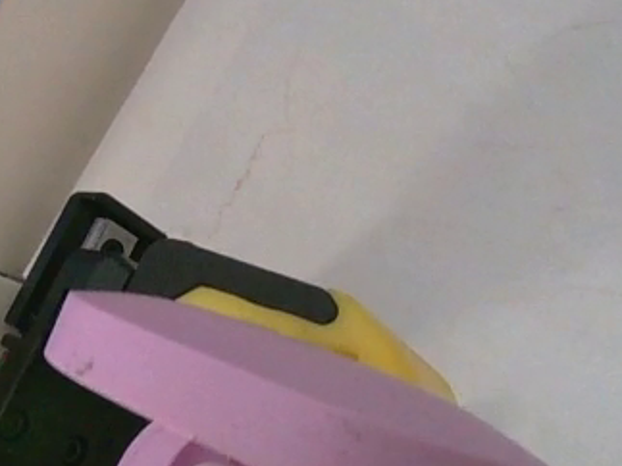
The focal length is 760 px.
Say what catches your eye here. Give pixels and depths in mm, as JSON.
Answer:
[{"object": "open purple charging case", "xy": [293, 426], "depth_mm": 75}]

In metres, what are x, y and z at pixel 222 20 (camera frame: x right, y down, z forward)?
(-0.077, -0.181, 0.654)

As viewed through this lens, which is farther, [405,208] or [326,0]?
[326,0]

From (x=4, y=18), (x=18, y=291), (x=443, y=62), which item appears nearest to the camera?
(x=18, y=291)

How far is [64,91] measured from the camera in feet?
2.35

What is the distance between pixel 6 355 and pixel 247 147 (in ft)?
1.42

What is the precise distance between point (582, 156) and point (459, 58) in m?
0.11

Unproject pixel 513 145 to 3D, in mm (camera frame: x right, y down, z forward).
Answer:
(112, -48, 447)

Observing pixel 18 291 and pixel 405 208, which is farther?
pixel 405 208

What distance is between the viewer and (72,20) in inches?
27.32

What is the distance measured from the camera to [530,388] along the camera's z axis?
39.1cm

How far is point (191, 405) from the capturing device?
0.08m

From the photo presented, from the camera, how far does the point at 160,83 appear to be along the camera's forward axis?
0.68 meters

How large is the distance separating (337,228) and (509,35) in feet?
0.50

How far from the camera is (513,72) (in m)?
0.47

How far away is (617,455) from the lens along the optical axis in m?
0.36

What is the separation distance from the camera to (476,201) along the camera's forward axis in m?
0.45

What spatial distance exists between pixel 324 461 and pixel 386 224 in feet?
1.34
